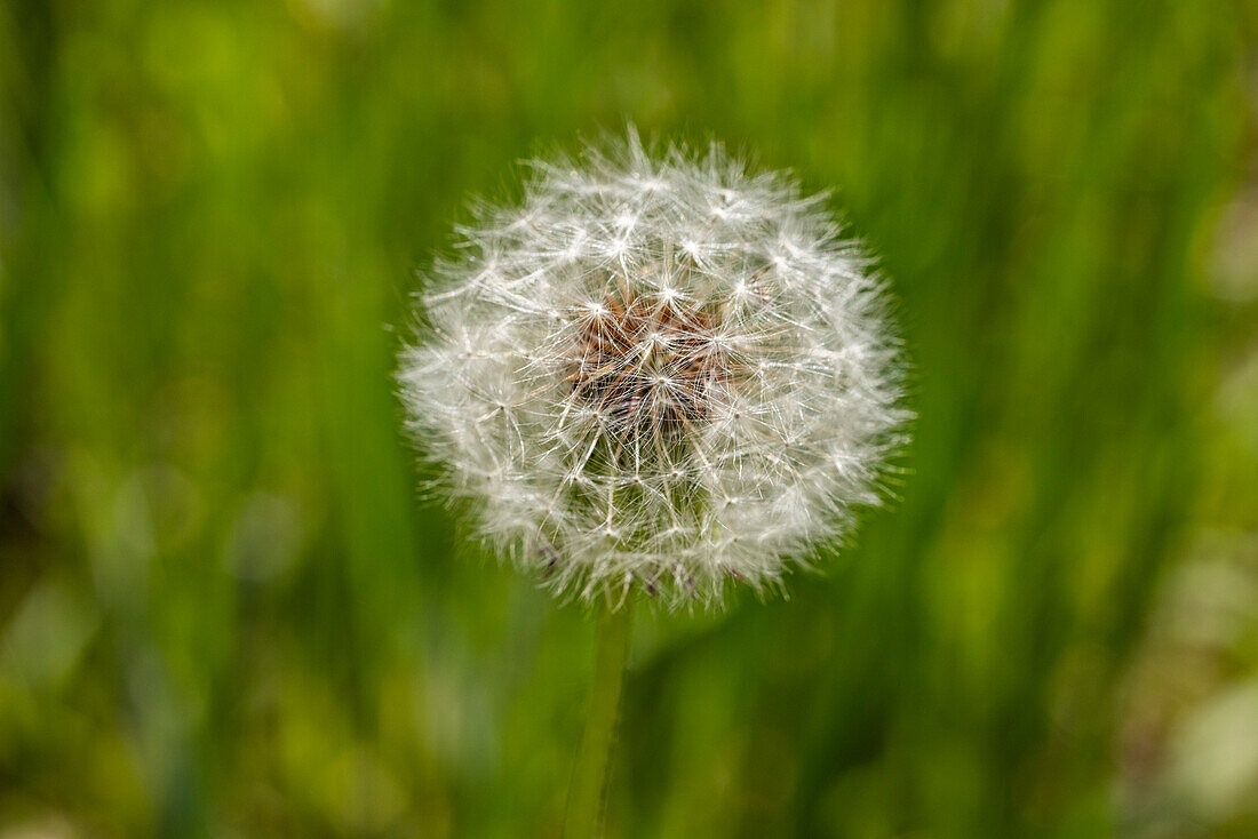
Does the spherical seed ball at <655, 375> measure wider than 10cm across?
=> no
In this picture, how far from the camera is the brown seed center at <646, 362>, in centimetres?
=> Approximately 14.5cm.
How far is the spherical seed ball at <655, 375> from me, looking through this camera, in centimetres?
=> Close to 14.5cm.
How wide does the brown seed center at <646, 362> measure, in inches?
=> I'd put it at 0.5in.
